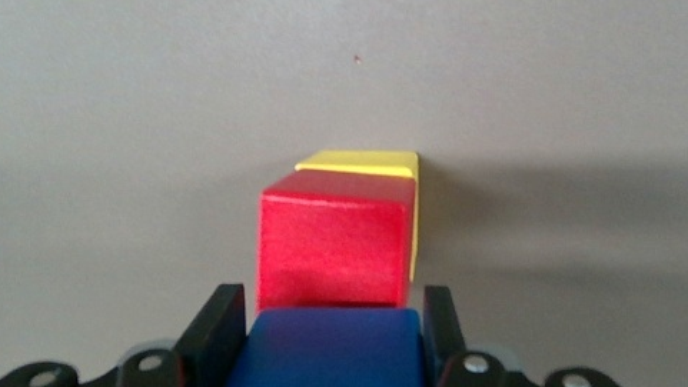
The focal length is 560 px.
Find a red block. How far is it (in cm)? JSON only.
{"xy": [335, 234], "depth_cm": 17.7}
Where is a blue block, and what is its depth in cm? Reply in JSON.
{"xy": [326, 380], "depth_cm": 12.9}
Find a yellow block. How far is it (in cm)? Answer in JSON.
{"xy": [392, 163], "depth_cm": 23.7}
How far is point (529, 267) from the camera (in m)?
0.269
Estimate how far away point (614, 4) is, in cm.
25.5
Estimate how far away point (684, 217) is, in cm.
25.7
